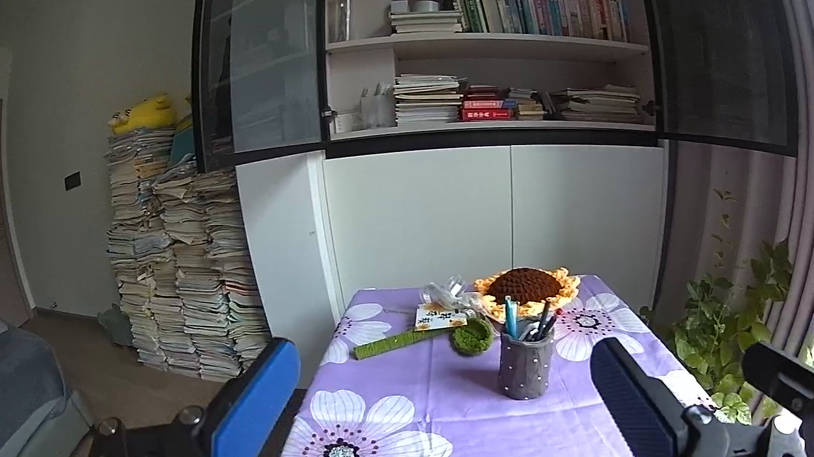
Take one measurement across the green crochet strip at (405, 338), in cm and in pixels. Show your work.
Physical span ~ 15.2 cm
Endpoints: (354, 354), (439, 328)
Span in the image = sqrt((439 - 354)**2 + (354 - 328)**2) = 89 px
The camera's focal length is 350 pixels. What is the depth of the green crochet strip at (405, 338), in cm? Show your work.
Distance = focal length * physical span / span in the image = 350 * 15.2 / 89 = 59.8 cm
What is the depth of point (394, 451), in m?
0.36
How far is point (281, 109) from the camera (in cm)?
66.1
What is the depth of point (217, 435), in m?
0.06
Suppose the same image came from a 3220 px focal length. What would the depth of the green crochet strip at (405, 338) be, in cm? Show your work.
Distance = focal length * physical span / span in the image = 3220 * 15.2 / 89 = 549.9 cm
